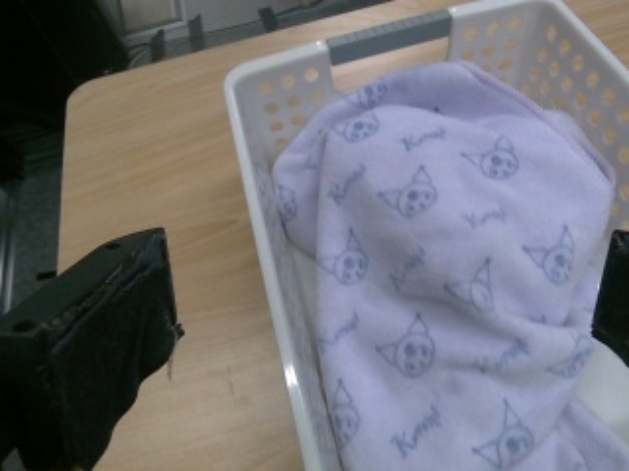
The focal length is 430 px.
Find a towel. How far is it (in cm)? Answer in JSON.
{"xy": [445, 183], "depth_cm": 21.2}
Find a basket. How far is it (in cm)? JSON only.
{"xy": [523, 38], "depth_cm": 28.0}
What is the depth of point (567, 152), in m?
0.226
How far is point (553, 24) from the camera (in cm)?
26.2
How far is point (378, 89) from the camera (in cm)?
26.7
